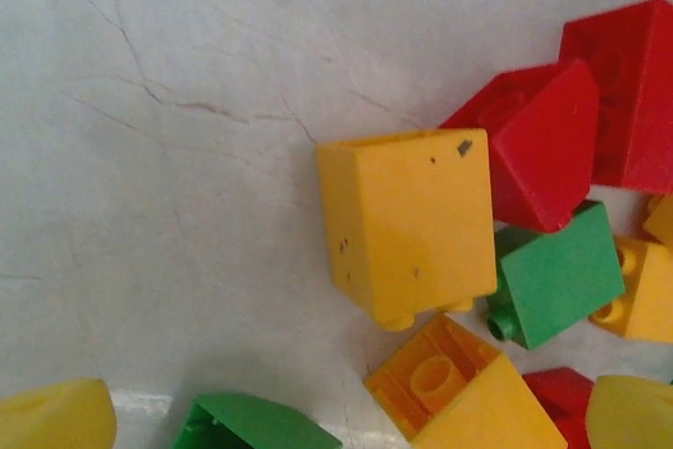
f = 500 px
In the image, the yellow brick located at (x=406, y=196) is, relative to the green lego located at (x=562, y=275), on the left.
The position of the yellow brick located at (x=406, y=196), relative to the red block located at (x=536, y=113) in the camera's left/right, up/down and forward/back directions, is 3.1 cm to the left, 2.0 cm down and 0.9 cm back.
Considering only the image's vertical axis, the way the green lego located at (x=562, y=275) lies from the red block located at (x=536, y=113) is down.
